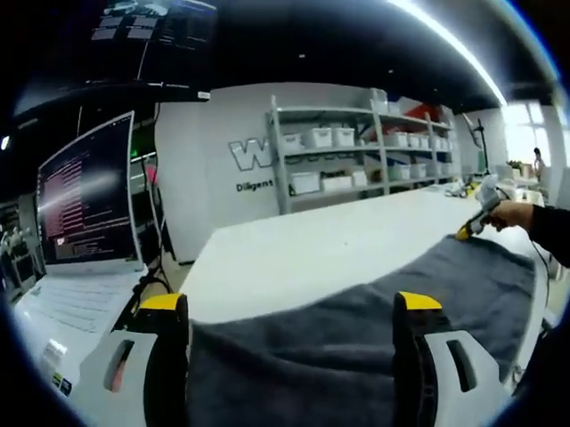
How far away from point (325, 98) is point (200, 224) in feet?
9.170

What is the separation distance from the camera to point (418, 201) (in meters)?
0.914

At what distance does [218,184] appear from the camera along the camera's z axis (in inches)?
99.21

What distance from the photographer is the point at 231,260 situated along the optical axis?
55.0 cm

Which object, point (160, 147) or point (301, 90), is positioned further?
point (301, 90)

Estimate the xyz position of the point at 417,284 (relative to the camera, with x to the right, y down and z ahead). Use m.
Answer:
(0.236, 0.131, 0.271)

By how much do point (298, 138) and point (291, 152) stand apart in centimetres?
30.1

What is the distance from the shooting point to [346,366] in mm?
160

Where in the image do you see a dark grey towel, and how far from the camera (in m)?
(356,329), 0.220 m

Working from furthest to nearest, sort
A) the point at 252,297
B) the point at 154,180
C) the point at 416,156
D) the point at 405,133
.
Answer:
the point at 416,156, the point at 405,133, the point at 154,180, the point at 252,297

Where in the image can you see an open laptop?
[85, 209]

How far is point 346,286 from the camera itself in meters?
0.334

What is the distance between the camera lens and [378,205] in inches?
39.43

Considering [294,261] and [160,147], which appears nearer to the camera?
[294,261]

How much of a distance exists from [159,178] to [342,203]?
108.49 inches

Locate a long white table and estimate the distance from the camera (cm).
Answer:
[312, 253], 51.8 cm

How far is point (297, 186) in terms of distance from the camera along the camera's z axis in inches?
95.48

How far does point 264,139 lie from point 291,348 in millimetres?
2732

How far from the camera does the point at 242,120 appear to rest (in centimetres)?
248.7

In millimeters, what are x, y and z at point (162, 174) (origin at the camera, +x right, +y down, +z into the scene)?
(-1689, -509, 2100)
